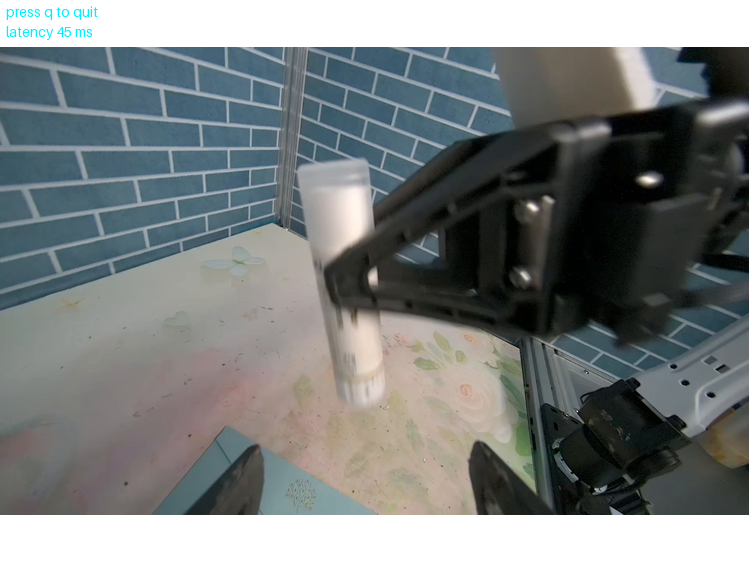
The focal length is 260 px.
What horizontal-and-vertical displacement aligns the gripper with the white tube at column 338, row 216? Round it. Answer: Approximately 1 cm left and 7 cm up.
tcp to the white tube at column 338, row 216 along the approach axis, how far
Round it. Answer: 3 cm ahead.
